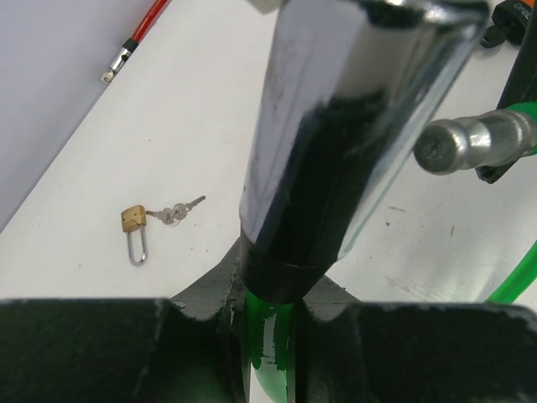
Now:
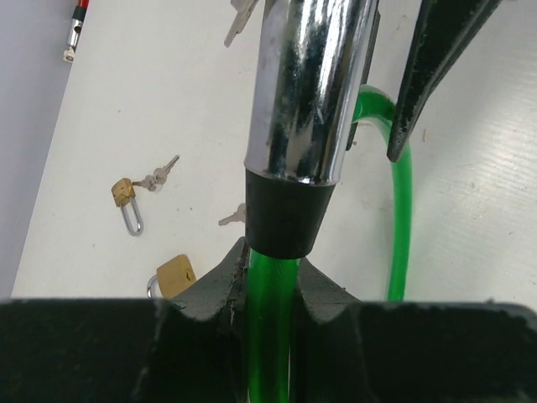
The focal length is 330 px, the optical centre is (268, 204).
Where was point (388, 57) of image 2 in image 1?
hidden
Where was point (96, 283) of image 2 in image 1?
hidden
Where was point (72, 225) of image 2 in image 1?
[61, 240]
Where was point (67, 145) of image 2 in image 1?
[79, 159]
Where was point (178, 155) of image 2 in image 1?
[204, 196]
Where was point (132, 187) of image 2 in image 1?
[145, 216]
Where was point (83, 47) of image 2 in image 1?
[125, 74]
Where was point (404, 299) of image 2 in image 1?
hidden
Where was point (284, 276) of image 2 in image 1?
moved
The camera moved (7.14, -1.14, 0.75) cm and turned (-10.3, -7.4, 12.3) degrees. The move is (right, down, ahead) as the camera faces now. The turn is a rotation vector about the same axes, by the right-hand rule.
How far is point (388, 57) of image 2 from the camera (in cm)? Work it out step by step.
Match in image 1: hidden, so can't triangulate
Estimated depth ≈ 26.8 cm
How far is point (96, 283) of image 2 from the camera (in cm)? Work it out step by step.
Match in image 1: hidden, so can't triangulate
Estimated depth ≈ 44.9 cm
